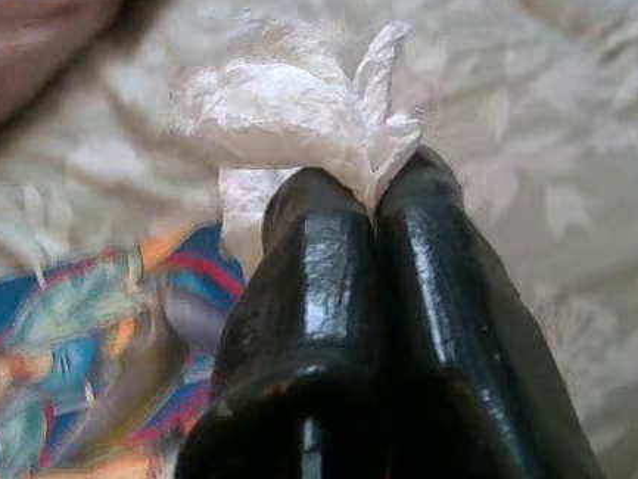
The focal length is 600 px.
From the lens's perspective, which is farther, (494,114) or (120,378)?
(494,114)

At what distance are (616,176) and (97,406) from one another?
0.196m

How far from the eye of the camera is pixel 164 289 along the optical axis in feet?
0.662

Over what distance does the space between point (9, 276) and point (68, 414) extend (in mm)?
65

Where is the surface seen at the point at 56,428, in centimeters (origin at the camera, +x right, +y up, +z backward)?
(-7.9, -5.7, -18.2)

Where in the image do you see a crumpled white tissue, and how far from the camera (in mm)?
(295, 108), 92 mm

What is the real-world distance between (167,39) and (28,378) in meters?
0.179

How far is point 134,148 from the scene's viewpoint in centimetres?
25.6

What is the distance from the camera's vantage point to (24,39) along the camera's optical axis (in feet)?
0.885

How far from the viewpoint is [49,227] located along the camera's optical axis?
0.235m

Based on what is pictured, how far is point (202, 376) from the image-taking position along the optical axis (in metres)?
0.182

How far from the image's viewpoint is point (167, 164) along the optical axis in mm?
247

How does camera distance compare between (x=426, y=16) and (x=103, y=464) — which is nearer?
(x=103, y=464)

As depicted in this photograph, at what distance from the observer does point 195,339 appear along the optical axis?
7.45 inches

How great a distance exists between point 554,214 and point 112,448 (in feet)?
0.541

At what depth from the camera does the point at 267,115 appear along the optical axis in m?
0.095

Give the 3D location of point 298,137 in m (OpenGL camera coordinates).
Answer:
(-0.003, 0.016, -0.089)
